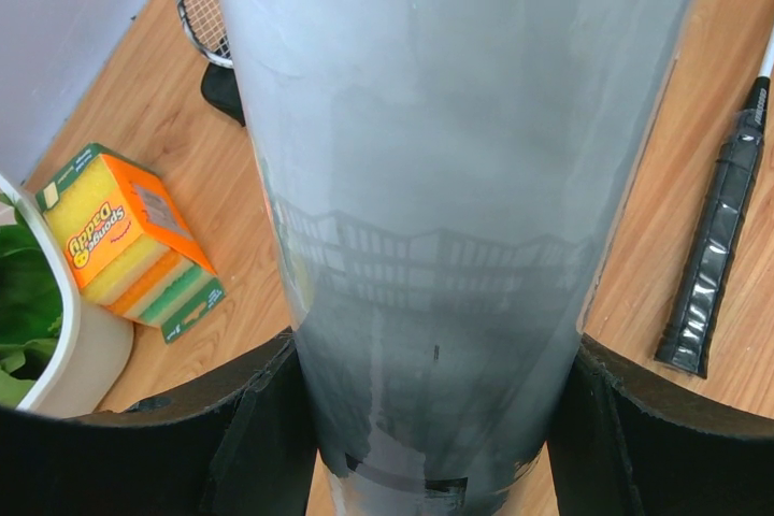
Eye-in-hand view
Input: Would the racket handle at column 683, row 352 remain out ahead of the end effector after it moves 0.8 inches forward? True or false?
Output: True.
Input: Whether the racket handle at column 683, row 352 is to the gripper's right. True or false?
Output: True.
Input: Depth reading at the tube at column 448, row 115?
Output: It's about 2.2 inches away.
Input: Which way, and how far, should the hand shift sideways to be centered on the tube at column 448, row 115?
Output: About 0.1 inches to the right.
